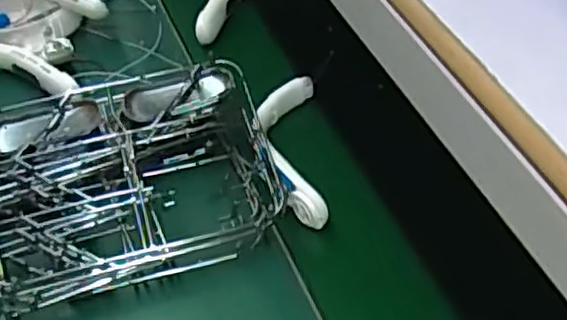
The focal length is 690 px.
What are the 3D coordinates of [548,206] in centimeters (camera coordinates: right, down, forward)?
(29.7, 5.3, 78.8)

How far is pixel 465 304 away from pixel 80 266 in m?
0.41

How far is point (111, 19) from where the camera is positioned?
106.5cm

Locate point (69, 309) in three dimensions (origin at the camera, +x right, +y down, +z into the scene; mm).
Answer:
(-232, 162, 740)

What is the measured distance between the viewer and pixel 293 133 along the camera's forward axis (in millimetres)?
988

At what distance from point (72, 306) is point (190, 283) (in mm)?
130

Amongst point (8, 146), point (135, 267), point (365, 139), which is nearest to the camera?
point (135, 267)

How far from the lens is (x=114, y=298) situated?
76.0 centimetres

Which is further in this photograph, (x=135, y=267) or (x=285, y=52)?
(x=285, y=52)

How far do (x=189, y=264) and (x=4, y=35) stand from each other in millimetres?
461

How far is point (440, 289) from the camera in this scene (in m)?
0.76

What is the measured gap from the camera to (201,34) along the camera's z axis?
3.395ft

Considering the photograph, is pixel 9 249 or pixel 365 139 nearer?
pixel 9 249

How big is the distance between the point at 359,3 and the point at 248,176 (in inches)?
16.87

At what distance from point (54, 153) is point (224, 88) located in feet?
0.70

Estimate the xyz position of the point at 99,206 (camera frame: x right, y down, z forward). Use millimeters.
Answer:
(-205, 52, 762)

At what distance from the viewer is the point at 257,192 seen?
81.5 cm

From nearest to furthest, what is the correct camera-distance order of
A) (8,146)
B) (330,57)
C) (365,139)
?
1. (8,146)
2. (365,139)
3. (330,57)

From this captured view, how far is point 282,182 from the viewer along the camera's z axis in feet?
2.67

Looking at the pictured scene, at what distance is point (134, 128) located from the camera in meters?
0.80

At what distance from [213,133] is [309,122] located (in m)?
0.18

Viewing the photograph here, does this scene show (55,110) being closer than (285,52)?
Yes

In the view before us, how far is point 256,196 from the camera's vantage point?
2.670 ft
